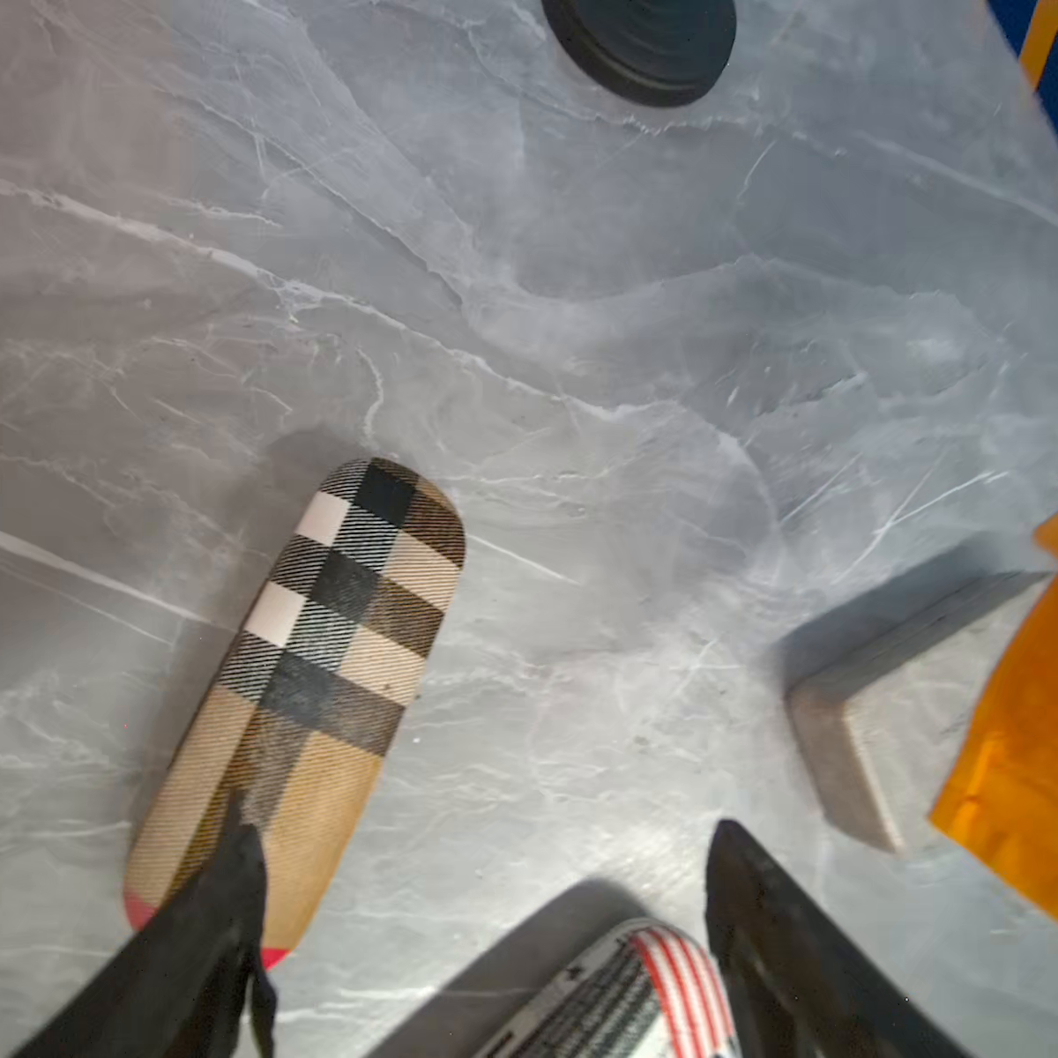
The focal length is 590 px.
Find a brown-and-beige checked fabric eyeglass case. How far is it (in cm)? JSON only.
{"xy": [313, 689], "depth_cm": 18.6}
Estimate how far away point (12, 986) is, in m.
0.18
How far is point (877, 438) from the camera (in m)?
0.33
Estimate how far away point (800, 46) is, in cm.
36.8
